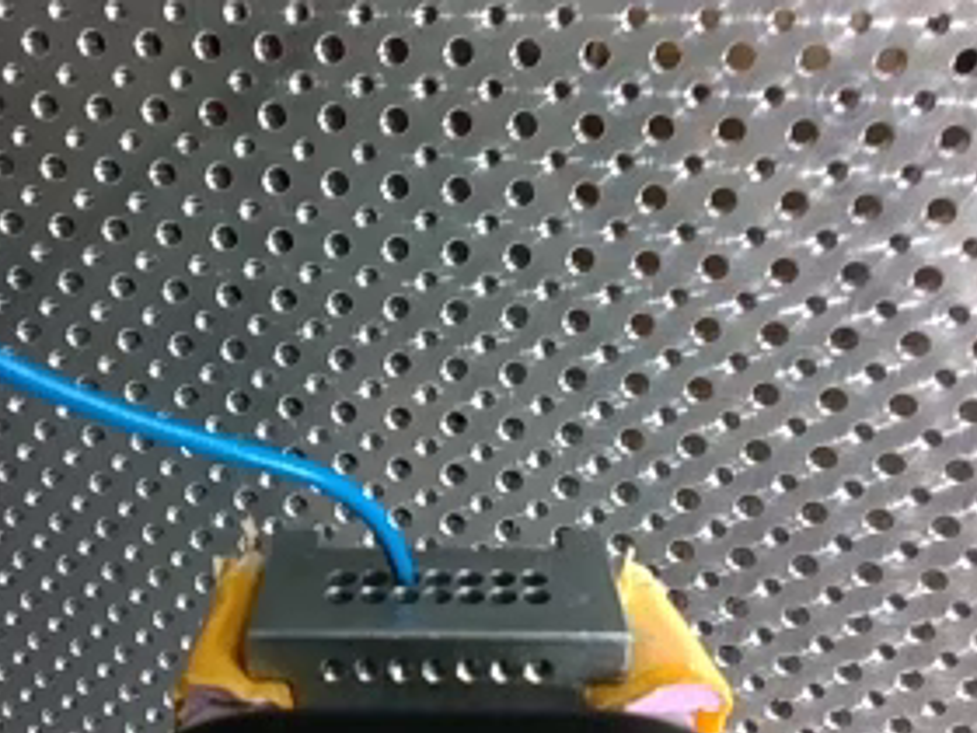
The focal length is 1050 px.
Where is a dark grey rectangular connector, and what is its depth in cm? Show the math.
Location: (504, 633)
Edge pixels: (252, 621), (626, 621)
Span in pixels = 626 - 252 = 374 px
Actual span ~ 4.0 cm
Depth = focal length * actual span / span in pixels = 1050 * 4.0 / 374 = 11.2 cm
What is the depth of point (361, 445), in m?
0.38
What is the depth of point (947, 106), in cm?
28.9
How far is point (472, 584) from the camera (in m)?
0.12
